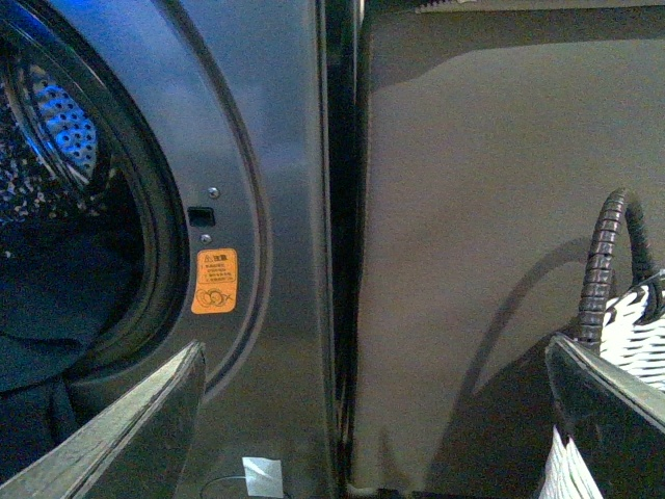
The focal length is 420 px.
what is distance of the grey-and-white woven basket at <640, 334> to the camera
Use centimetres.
Approximately 28.4 centimetres.
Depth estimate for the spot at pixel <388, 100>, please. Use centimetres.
Approximately 26.0 centimetres.
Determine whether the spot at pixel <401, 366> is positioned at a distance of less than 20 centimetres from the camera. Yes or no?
No.
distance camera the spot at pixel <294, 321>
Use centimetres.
Approximately 32.9 centimetres.
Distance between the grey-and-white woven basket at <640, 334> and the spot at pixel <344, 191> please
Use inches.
Approximately 9.1 inches.
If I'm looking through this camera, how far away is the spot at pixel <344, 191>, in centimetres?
Approximately 31.4 centimetres.
